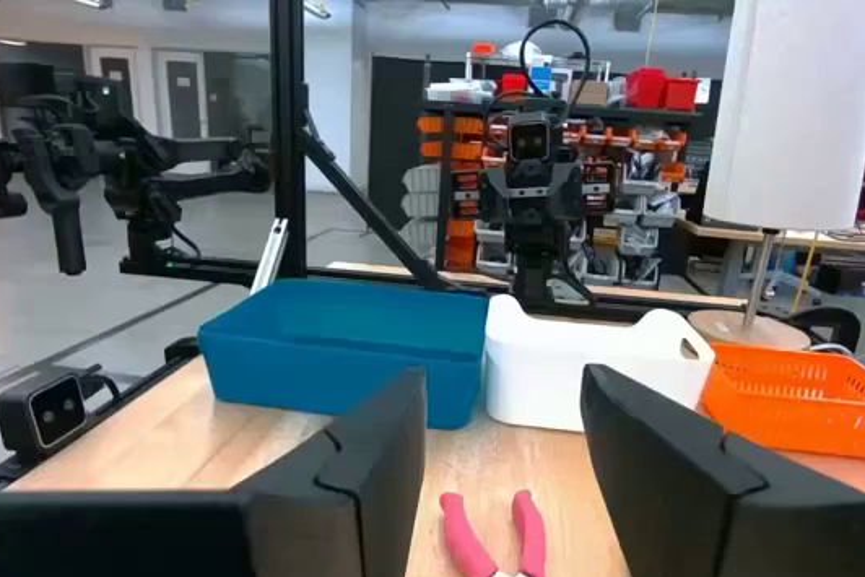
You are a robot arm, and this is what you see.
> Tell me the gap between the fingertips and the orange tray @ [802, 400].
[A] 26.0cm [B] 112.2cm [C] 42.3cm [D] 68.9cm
C
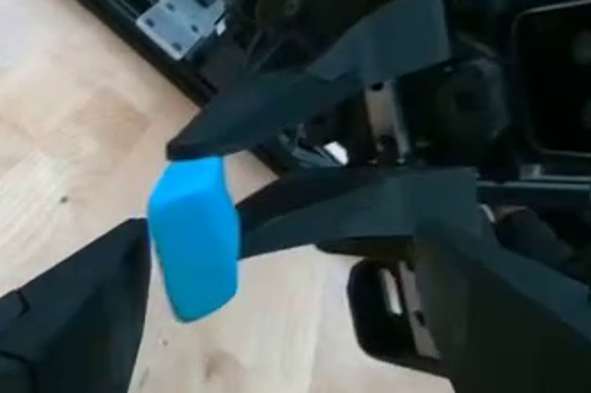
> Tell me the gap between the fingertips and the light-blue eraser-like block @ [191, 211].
2.0cm
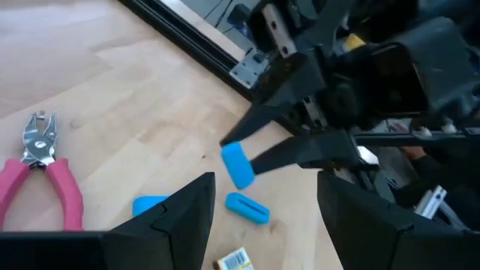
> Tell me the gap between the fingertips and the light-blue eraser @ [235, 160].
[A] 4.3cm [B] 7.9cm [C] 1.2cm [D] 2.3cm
D
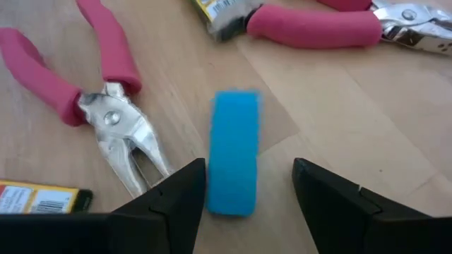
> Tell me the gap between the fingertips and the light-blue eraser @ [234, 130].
1.8cm
